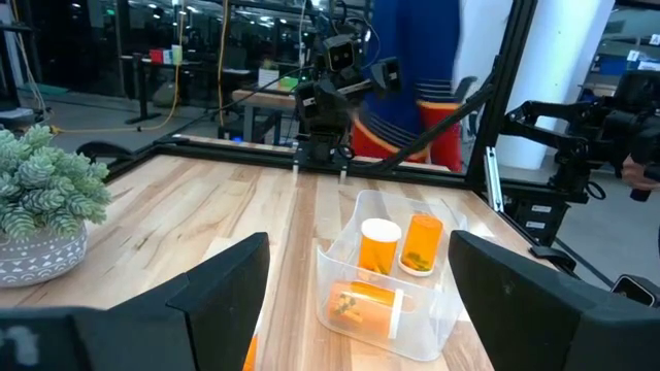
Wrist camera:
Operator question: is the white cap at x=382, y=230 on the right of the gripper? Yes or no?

yes

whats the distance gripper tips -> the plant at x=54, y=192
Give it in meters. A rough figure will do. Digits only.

0.33

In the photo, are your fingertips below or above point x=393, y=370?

above

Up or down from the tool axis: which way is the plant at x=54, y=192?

down

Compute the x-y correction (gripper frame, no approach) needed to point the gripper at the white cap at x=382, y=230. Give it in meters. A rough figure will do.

0.05 to the right, 0.12 down

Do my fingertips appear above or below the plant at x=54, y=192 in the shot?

below

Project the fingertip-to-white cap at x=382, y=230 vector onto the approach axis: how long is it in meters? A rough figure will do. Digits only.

0.25

